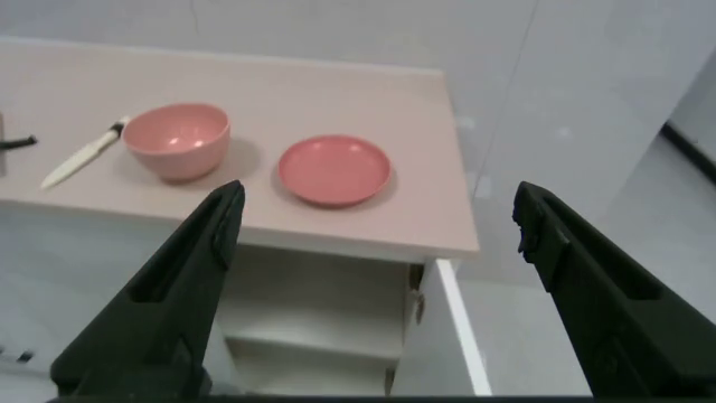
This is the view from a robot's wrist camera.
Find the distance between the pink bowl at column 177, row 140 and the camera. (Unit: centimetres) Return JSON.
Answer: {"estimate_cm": 58.0}
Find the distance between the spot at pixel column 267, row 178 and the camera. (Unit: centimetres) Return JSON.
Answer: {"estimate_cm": 54.9}
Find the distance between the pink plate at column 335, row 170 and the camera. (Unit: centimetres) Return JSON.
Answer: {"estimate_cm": 57.5}
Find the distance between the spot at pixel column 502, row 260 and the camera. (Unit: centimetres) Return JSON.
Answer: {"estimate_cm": 135.3}
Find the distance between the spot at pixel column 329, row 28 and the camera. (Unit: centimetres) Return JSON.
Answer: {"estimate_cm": 87.3}
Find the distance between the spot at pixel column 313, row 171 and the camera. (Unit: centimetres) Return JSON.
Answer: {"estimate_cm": 57.0}
